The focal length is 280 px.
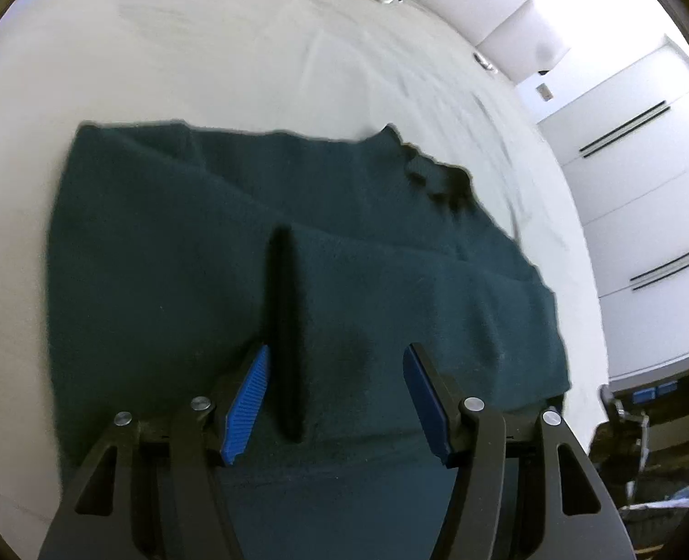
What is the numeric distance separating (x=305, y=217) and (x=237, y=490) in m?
0.150

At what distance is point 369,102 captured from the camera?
0.864ft

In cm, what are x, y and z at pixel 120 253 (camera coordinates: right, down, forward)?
(-9.7, -1.1, 9.4)

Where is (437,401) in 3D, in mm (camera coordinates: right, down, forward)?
(29, 37, 78)

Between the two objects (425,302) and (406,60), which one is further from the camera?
(406,60)

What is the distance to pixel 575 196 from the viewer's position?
1.479 metres

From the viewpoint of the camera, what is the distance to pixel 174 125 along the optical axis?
0.411 ft

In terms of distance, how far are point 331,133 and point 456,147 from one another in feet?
0.722

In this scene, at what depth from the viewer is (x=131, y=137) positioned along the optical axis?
4.29 inches

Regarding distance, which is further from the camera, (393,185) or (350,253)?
(393,185)

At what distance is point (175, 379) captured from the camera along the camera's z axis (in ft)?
0.319

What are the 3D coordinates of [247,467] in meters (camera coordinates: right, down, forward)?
(-0.043, 0.085, 0.101)

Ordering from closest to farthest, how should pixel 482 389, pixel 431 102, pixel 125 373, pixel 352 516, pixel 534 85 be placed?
pixel 125 373 < pixel 352 516 < pixel 482 389 < pixel 431 102 < pixel 534 85

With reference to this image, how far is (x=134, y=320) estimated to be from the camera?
0.307 feet

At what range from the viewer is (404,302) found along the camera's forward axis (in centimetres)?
16.1

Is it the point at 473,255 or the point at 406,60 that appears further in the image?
the point at 406,60

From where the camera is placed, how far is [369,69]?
0.967 ft

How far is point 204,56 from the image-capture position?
6.51 inches

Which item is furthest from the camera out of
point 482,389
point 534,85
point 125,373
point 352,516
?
point 534,85

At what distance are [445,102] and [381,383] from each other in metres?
0.465

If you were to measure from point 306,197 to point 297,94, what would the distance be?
125 mm

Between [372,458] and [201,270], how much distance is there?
0.133 m

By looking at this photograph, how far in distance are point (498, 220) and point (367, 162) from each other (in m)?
0.237
